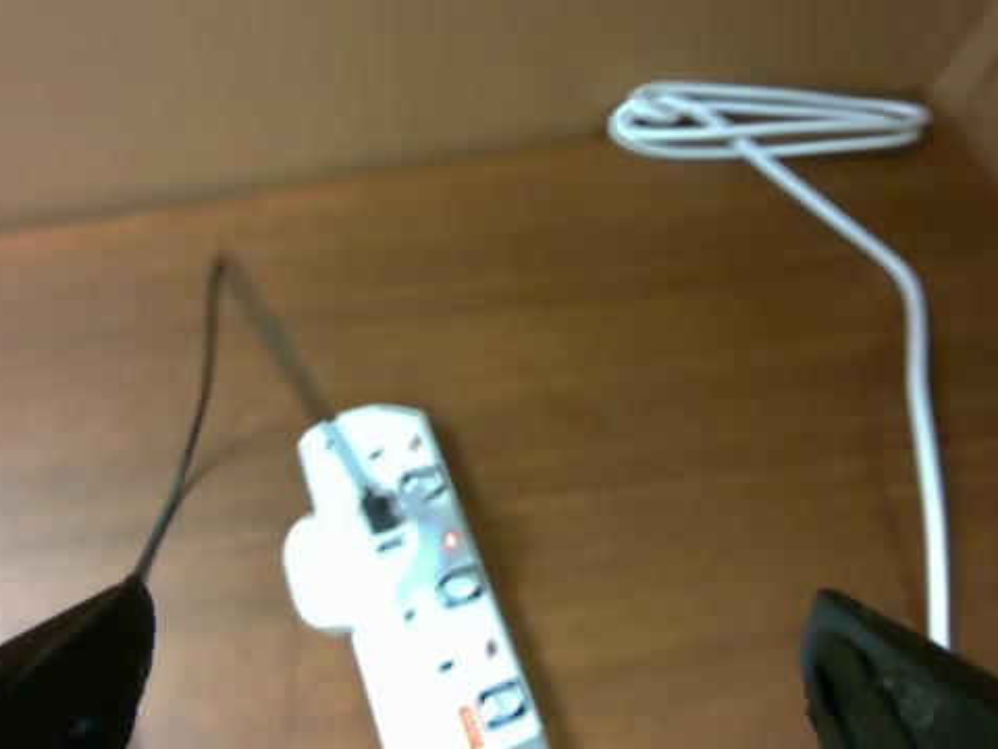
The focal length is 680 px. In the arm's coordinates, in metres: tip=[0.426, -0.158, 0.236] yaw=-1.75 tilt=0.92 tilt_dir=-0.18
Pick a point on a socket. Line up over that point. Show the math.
Socket: pixel (412, 604)
Going straight down, the gripper lands at: (480, 696)
Offset right in the image ≈ -0.031 m
Offset up in the image ≈ 0.038 m
Image right, in the arm's axes = (cos(yaw), sin(yaw)) = (cos(-1.75), sin(-1.75)) = (-0.178, -0.984)
Image up, in the arm's axes = (-sin(yaw), cos(yaw)) = (0.984, -0.178)
Move = offset right · image right + offset up · image up = -0.031 · (-0.178, -0.984) + 0.038 · (0.984, -0.178) = (0.043, 0.024) m
Target = tip + move = (0.426, -0.158) + (0.043, 0.024) = (0.469, -0.134) m
Length of the move = √(0.043² + 0.024²) = 0.049 m
Already lined up (within 0.02 m)? 0.049 ≥ 0.02, so no
